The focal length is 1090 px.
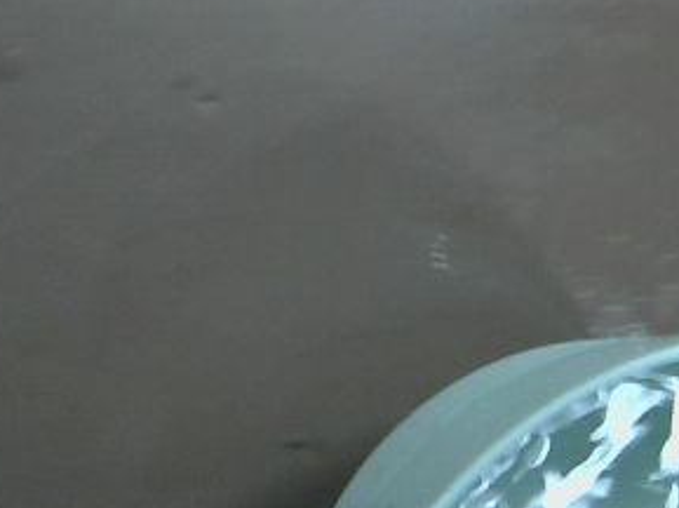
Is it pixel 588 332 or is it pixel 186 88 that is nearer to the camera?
pixel 186 88

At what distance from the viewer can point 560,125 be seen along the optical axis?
0.202 metres

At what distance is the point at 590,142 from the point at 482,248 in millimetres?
28

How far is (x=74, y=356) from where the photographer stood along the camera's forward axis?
0.179 meters

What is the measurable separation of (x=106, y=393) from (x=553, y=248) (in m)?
0.084

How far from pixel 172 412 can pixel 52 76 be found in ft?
0.196

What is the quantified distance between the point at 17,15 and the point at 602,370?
107mm

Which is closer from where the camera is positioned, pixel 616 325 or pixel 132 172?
pixel 132 172

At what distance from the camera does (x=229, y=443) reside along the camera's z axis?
0.622ft

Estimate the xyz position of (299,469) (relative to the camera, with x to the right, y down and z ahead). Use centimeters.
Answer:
(-0.7, 3.7, 19.4)

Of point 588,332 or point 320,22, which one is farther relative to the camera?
point 588,332

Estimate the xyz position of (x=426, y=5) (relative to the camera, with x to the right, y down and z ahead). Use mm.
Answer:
(15, -43, 191)

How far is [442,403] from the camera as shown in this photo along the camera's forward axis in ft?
0.630

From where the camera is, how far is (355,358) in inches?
7.68

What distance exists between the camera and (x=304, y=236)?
0.620 feet

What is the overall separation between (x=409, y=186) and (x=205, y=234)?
0.037 m

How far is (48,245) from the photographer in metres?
0.175

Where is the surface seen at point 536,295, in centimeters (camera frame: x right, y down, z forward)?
(3.6, 0.7, 20.5)

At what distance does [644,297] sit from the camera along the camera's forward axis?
0.212 m

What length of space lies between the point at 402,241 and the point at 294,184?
22mm

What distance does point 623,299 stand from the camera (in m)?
0.211
